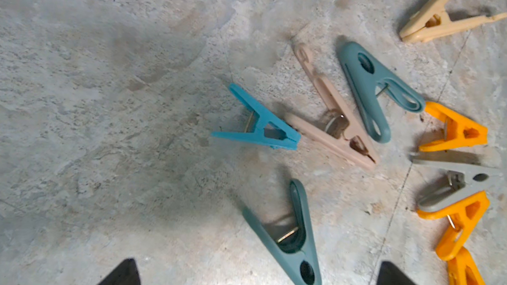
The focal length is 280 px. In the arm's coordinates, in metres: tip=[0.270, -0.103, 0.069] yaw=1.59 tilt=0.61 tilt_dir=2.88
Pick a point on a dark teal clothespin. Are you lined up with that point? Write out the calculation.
Dark teal clothespin: pixel (289, 240)
Going straight down, the gripper lands at: (236, 219)
Gap right in the picture: about 0.029 m
Gap up in the picture: about -0.012 m
Picture right, in the arm's axes = (cos(yaw), sin(yaw)) = (cos(1.59), sin(1.59)) = (-0.019, 1.000)
Picture up, in the arm's axes = (-sin(yaw), cos(yaw)) = (-1.000, -0.019)
Move = gap right * picture right + gap up * picture up = 0.029 * (-0.019, 1.000) + (-0.012) * (-1.000, -0.019) = (0.011, 0.029) m
Target = tip + move = (0.270, -0.103) + (0.011, 0.029) = (0.281, -0.074) m
Distance to move = sqrt(0.011^2 + 0.029^2) = 0.031 m
Lined up (within 0.02 m)? 0.031 >= 0.02, so no
